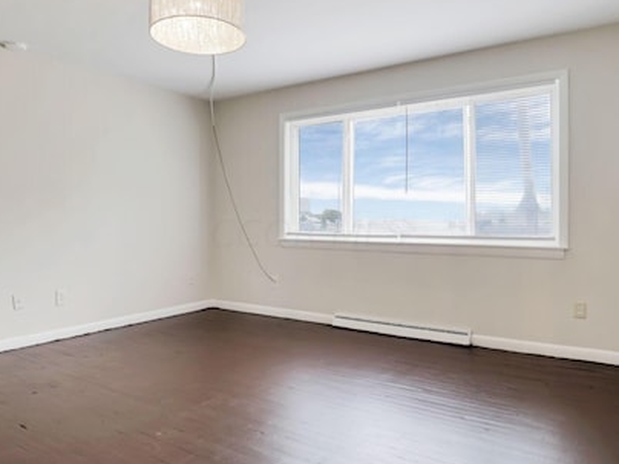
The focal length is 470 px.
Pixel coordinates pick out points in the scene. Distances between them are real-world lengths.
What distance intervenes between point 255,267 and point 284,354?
1.66 meters

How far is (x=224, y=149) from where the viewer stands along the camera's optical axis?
5.29m

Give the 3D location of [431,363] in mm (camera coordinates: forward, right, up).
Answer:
(3302, 847, -917)

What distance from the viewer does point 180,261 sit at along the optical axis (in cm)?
503

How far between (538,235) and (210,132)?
351 cm

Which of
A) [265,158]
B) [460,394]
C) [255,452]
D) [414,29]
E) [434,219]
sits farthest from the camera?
[265,158]

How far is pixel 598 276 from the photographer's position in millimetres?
3280

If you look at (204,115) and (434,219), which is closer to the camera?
(434,219)

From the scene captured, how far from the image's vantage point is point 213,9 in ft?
6.78

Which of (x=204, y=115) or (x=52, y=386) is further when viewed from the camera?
(x=204, y=115)

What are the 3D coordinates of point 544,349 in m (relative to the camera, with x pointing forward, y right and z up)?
(3.47, 1.72, -0.86)

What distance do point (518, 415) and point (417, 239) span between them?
1.91 meters

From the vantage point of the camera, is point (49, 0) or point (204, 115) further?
point (204, 115)

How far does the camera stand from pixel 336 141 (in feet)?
15.3

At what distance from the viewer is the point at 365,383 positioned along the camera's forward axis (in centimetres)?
292

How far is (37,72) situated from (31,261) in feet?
4.96

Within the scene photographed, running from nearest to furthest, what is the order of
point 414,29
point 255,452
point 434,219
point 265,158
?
point 255,452 → point 414,29 → point 434,219 → point 265,158

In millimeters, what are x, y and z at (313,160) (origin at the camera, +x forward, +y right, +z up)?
(4821, 38, 731)

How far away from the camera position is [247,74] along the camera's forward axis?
434 cm

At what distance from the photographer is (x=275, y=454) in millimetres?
2040

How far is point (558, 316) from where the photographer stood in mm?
3424

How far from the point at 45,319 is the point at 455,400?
324 cm

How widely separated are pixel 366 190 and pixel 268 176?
1.09 metres
